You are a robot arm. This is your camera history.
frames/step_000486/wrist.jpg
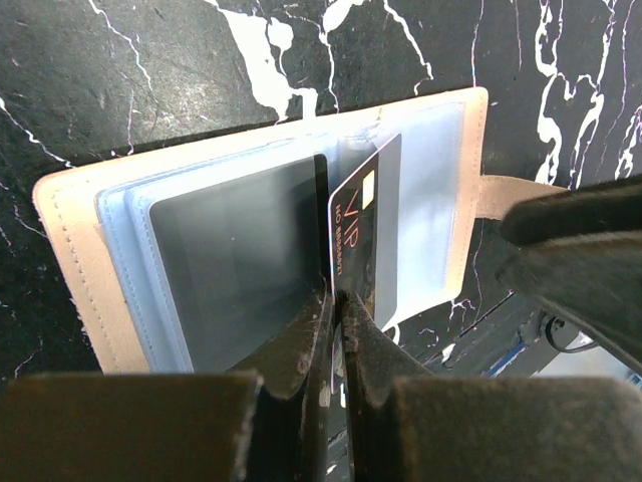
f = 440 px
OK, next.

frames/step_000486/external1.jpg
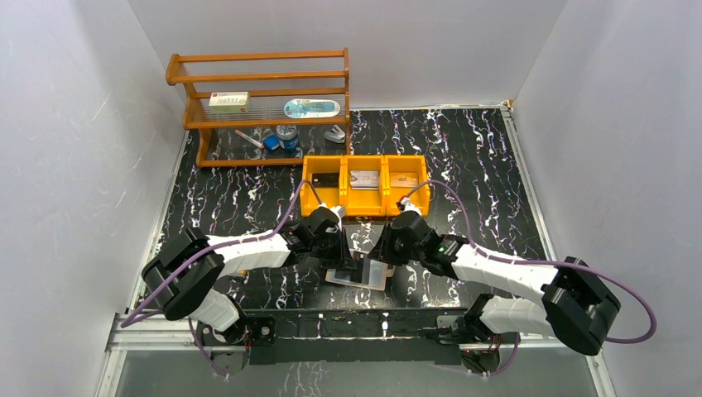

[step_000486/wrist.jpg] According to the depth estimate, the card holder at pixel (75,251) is 106 mm from the camera.
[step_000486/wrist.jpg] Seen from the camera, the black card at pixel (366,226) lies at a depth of 147 mm.
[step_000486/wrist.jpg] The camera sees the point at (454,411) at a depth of 31 mm.
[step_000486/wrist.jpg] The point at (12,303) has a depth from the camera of 109 mm.
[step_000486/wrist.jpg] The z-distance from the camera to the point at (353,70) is 137 mm.
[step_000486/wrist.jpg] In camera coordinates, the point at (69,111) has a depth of 99 mm.
